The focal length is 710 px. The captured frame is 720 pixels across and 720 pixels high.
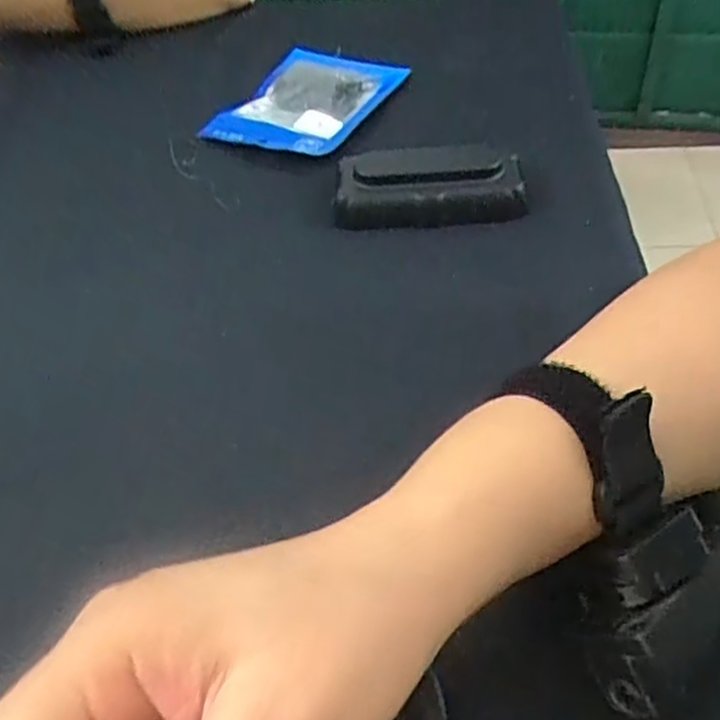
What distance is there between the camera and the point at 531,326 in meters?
0.425

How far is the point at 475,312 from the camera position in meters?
0.428

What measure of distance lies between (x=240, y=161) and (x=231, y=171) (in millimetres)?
11

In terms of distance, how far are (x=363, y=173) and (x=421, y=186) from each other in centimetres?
3.4

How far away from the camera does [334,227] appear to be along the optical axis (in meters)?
0.415

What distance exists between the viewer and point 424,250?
0.414 m

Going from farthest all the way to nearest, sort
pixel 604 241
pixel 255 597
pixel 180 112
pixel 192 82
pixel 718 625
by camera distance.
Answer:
pixel 192 82
pixel 180 112
pixel 604 241
pixel 718 625
pixel 255 597

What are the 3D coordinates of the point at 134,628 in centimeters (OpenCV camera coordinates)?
(-5.0, 6.0, 15.9)

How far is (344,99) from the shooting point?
0.521m

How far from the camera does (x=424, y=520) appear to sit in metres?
0.183

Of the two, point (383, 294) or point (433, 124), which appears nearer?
point (383, 294)

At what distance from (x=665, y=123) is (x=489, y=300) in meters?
1.802

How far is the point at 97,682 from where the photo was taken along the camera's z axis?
0.154 m

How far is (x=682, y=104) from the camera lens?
1.960m

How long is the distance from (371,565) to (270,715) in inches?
1.57

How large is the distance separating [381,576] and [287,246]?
0.281m

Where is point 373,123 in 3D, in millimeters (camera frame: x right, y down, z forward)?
(14, -239, 720)

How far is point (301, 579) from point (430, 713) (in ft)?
0.295

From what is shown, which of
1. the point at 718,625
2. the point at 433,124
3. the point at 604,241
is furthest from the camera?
the point at 433,124

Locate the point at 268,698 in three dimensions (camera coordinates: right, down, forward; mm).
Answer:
(-19, 72, 151)

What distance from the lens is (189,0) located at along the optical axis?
659 mm

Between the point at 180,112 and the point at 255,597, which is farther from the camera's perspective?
the point at 180,112
